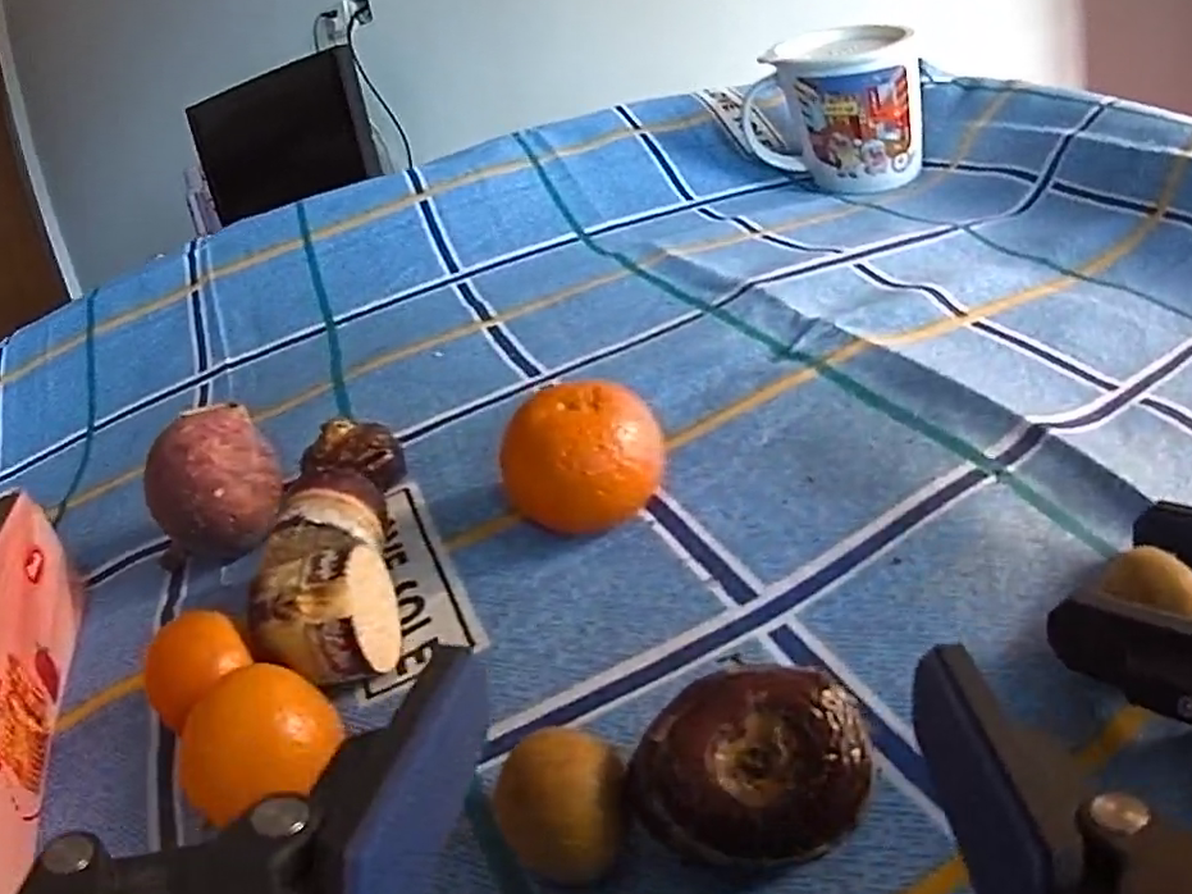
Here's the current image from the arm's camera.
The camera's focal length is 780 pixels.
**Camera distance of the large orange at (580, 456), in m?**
~0.203 m.

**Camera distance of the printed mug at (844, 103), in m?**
~0.429 m.

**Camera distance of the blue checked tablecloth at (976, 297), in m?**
~0.311 m.

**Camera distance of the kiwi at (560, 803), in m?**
~0.123 m.

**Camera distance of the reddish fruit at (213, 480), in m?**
~0.211 m.

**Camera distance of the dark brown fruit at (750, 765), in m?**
~0.124 m.

